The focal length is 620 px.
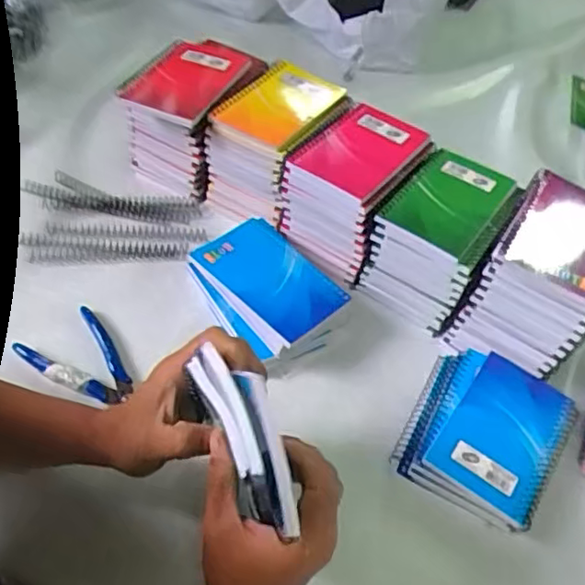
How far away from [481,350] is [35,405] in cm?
36.8

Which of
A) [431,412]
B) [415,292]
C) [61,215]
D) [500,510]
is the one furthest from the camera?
[61,215]

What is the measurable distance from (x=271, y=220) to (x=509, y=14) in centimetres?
64.4

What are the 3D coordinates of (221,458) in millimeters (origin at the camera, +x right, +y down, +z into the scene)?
(-41, 95, 355)

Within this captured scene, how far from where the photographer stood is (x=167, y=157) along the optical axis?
0.64 m

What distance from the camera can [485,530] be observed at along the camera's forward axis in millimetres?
475

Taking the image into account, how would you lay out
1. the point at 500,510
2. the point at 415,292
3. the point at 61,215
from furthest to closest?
1. the point at 61,215
2. the point at 415,292
3. the point at 500,510

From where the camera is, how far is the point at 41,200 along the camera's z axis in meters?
0.62

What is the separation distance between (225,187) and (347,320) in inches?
7.20

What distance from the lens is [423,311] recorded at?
572 mm

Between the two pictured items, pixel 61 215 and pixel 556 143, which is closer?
pixel 61 215

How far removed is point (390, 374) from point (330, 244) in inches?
5.27

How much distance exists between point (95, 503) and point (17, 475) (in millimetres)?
58

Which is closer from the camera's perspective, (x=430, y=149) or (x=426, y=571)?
(x=426, y=571)

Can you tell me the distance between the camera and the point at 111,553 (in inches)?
16.85

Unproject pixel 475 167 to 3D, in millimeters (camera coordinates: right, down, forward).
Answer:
(171, -117, 581)

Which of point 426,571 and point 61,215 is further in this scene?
point 61,215

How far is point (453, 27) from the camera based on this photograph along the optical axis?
87.6 centimetres

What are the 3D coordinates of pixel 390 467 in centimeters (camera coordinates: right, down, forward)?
(7.8, 14.0, 49.7)

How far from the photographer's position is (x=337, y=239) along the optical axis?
57.9 cm

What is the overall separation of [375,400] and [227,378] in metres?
0.24

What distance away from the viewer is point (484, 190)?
57.0 cm

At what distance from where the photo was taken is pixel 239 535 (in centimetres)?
34.4
